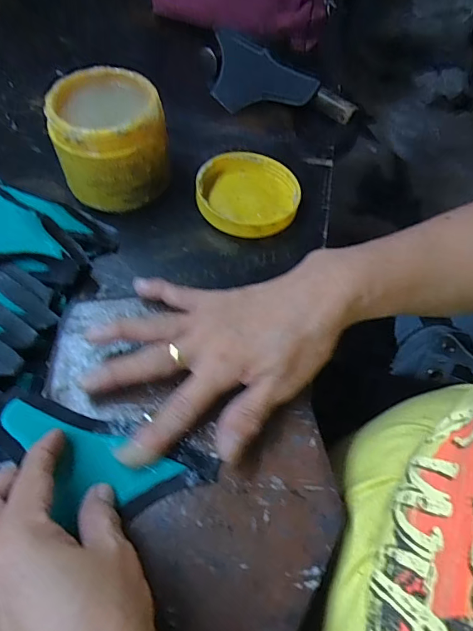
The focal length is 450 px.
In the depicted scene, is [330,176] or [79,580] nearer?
[79,580]

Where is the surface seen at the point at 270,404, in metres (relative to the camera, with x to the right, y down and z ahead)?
(0.021, 0.055, 0.274)

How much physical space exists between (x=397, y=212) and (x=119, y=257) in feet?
4.39

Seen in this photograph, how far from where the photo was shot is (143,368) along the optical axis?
28.8cm

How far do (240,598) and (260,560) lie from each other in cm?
2.1

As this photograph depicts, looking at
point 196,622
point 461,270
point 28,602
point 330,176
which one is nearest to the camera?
point 28,602

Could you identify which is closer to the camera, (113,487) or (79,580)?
(79,580)

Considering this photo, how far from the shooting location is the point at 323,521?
0.26 metres

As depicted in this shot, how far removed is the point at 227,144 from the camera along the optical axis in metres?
0.47

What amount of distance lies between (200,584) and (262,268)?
23.8cm

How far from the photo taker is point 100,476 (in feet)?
0.87

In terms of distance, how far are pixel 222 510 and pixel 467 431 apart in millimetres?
143

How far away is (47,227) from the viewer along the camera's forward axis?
0.36 metres

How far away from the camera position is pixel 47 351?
0.34 metres

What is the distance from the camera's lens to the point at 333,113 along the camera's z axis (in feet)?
1.59

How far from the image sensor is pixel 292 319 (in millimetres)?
274

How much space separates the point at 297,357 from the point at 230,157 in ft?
0.79

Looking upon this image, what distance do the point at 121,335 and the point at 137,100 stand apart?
0.680ft

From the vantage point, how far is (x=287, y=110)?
0.49 meters

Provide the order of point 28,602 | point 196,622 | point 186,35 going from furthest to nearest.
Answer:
point 186,35, point 196,622, point 28,602

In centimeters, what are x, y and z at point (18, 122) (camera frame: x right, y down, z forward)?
(-23.6, -20.9, 48.2)

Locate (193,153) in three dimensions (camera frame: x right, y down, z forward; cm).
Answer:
(-4.4, -16.7, 46.0)
